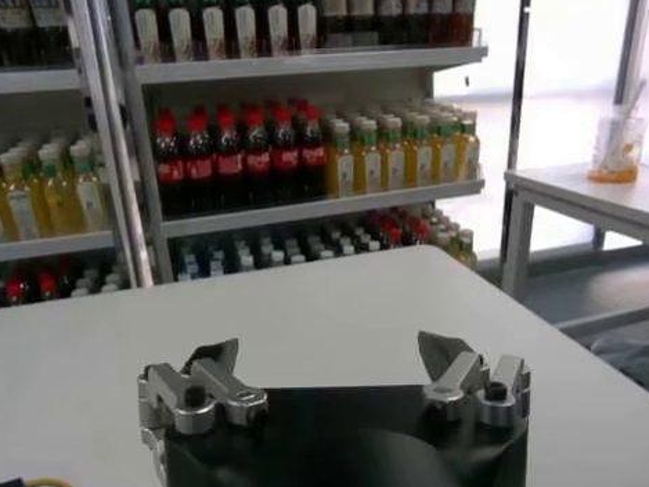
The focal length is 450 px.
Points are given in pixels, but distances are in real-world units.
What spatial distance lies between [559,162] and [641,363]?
1.326 m

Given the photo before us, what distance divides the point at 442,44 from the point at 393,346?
1.020 metres

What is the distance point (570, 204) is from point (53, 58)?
3.839 feet

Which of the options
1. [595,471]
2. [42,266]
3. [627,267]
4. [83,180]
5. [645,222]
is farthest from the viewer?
[627,267]

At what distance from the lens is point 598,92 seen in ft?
6.886

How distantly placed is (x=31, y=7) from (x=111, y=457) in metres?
1.019

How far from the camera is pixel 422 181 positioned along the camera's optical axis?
1.263 meters

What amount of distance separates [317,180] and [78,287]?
67.5cm

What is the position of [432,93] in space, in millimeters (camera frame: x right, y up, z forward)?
(372, 519, 1567)

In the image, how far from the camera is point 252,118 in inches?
43.98

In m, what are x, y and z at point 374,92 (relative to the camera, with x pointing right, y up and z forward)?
(0.167, 0.509, 1.524)

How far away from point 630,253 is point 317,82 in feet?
6.665

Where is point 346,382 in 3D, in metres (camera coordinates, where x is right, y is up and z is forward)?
(0.020, -0.126, 0.411)

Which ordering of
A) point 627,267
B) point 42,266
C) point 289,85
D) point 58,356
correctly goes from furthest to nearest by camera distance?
point 627,267, point 289,85, point 42,266, point 58,356

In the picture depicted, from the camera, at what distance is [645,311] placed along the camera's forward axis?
1.401 m

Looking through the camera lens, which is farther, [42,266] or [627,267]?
[627,267]

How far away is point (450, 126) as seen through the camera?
1243mm

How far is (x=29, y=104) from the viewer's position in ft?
4.121

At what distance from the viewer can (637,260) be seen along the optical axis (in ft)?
7.940

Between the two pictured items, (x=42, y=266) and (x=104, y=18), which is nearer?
(x=104, y=18)

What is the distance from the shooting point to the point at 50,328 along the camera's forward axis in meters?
0.517

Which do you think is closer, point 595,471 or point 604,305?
point 595,471

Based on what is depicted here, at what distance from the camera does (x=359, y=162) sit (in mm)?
1199
